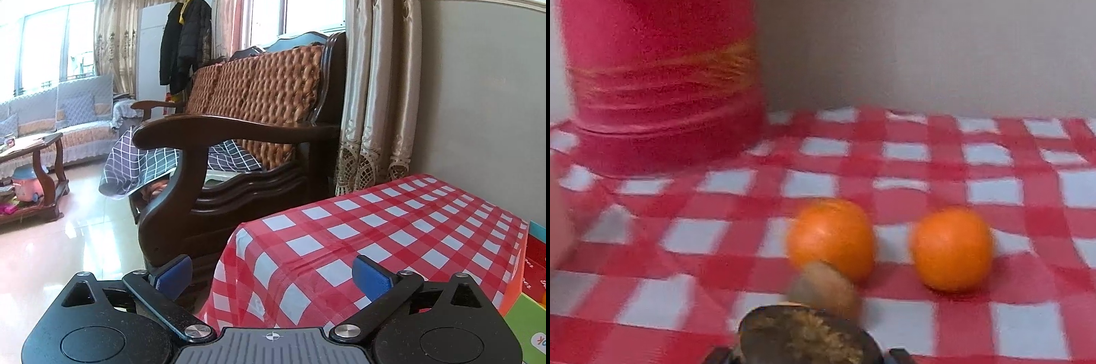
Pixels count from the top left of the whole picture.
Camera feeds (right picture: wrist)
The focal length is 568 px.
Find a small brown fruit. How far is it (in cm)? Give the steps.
Position in the image: (825, 291)
Endpoints: (793, 279), (861, 300)
Size in pixels = sqrt((861 - 793)**2 + (300 - 279)**2) = 71 px
True size ~ 2.8 cm
Distance = focal length * true size / size in pixels = 568 * 2.8 / 71 = 22.4 cm
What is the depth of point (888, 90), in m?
0.471
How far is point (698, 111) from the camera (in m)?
0.363
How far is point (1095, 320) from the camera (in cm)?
21.9
